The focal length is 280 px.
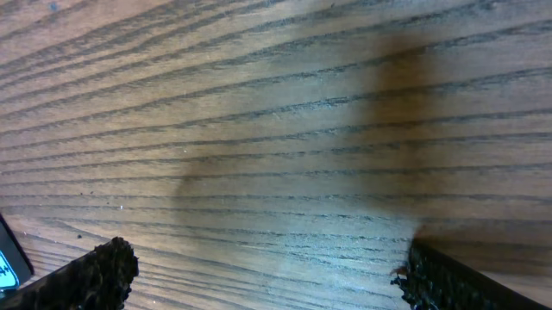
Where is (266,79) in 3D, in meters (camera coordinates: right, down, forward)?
(-0.003, -0.025, 0.094)

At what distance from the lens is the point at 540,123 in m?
0.075

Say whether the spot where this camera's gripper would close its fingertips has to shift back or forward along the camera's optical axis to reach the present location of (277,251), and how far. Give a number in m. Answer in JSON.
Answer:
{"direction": "forward", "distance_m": 0.019}

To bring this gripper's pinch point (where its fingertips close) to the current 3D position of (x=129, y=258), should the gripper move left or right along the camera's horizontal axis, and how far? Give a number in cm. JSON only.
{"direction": "left", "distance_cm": 4.7}

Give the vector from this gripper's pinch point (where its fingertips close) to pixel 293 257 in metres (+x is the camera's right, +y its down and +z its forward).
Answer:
(0.008, 0.007, 0.018)

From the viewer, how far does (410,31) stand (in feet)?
0.254

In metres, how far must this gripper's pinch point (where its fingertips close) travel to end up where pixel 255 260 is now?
0.027

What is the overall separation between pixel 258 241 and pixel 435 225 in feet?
0.214

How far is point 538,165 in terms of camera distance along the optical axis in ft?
0.256

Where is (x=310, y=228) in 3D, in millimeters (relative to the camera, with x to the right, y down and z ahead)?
(14, 28, 106)

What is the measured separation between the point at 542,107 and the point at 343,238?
0.069m

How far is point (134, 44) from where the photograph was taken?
0.342 feet

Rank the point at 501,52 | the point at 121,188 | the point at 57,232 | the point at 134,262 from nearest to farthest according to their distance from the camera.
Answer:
the point at 501,52 < the point at 134,262 < the point at 121,188 < the point at 57,232

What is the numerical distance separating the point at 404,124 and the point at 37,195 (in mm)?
183

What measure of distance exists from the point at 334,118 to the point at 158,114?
0.225 ft

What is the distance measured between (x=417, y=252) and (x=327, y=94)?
59 millimetres

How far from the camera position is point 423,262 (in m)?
0.086

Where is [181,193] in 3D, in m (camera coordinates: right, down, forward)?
(-0.039, 0.017, 0.120)

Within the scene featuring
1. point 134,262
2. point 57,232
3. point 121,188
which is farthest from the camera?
point 57,232

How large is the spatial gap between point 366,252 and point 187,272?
85 mm

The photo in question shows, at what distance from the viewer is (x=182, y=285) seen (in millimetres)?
138

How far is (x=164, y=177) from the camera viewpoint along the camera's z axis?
0.120 meters

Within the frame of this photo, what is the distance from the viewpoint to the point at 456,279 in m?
0.072

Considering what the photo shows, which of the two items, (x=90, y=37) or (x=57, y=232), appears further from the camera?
(x=57, y=232)

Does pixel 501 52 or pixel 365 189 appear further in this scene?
pixel 365 189

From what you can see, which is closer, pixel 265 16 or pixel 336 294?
pixel 265 16

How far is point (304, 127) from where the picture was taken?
9.5 centimetres
